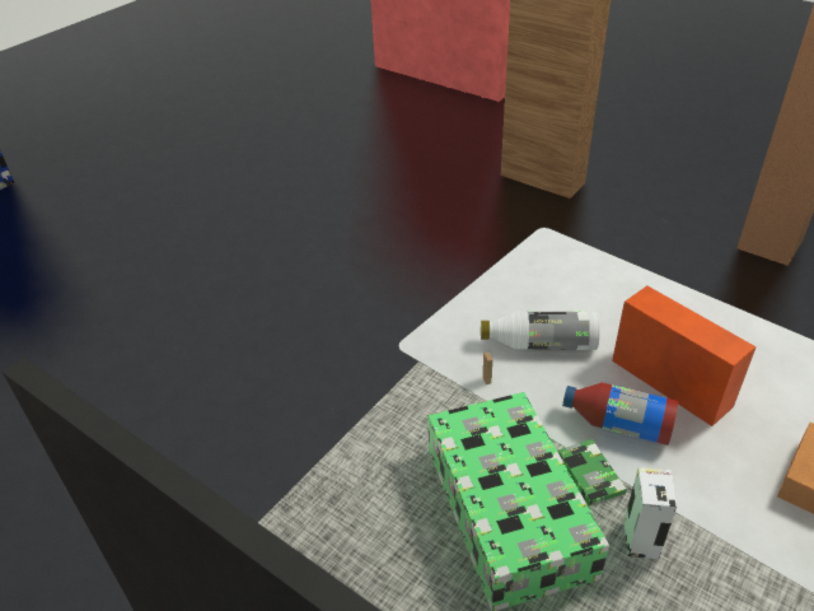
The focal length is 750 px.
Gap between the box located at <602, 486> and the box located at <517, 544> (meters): 0.027
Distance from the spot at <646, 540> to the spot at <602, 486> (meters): 0.102
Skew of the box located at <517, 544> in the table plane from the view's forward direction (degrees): 14
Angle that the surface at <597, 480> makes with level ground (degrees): 0
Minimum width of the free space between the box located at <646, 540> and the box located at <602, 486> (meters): 0.033
